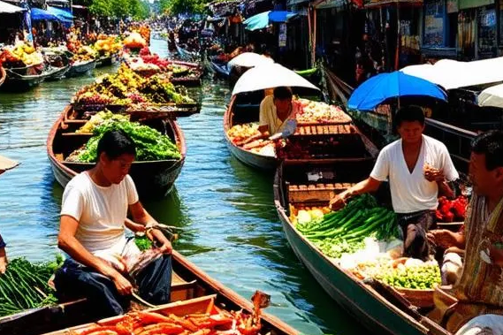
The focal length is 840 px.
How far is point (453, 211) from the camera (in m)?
8.195
